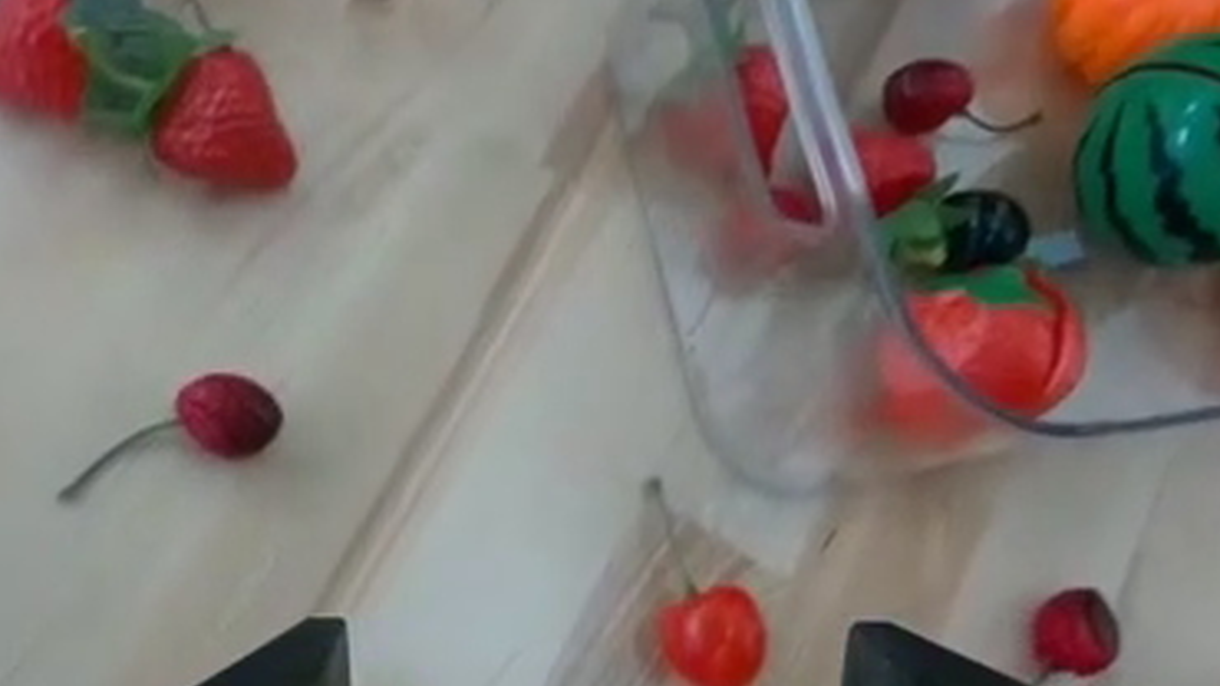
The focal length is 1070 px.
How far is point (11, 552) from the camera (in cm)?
23.9
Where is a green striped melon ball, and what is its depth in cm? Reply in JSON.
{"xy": [1208, 140], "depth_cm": 26.9}
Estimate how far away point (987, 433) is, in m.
0.281
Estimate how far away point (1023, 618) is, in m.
0.287
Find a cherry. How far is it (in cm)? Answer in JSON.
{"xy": [931, 90], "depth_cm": 29.6}
